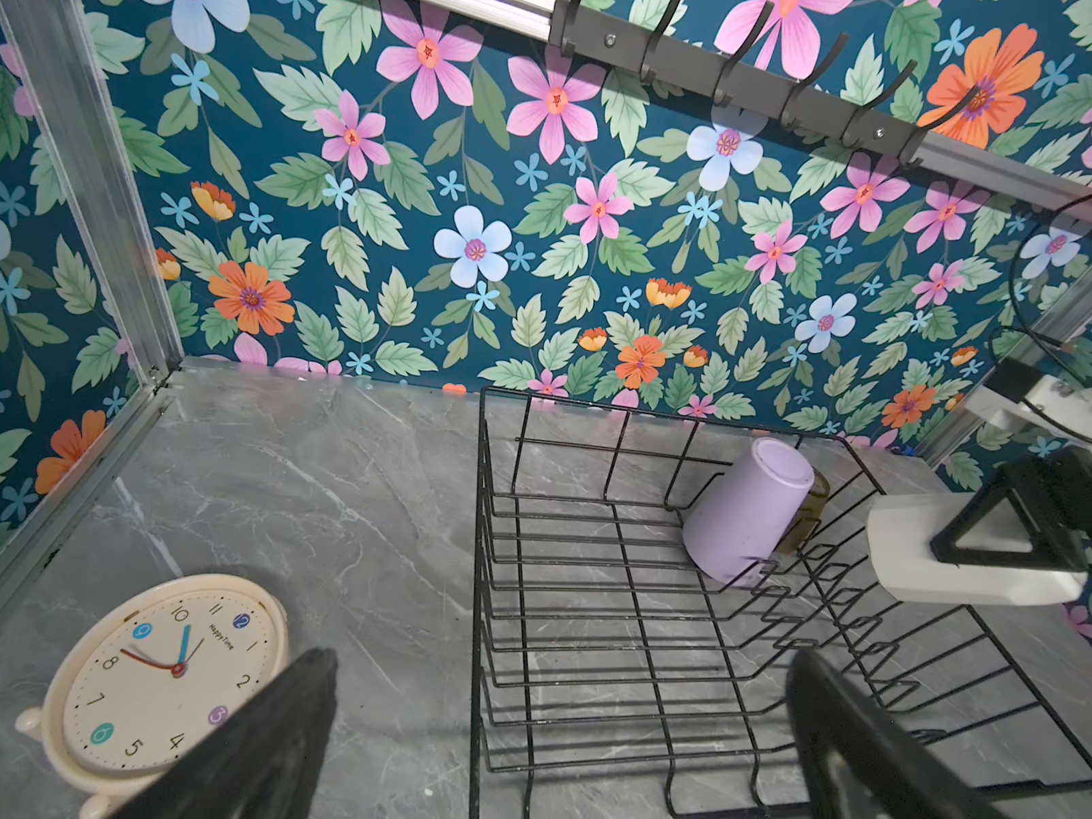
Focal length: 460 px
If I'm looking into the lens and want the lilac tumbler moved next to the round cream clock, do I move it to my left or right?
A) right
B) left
A) right
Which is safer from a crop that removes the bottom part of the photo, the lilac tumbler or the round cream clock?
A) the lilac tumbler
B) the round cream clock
A) the lilac tumbler
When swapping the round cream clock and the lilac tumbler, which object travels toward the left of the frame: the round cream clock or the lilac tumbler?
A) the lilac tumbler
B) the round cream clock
A) the lilac tumbler
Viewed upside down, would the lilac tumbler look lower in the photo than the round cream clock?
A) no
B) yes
B) yes
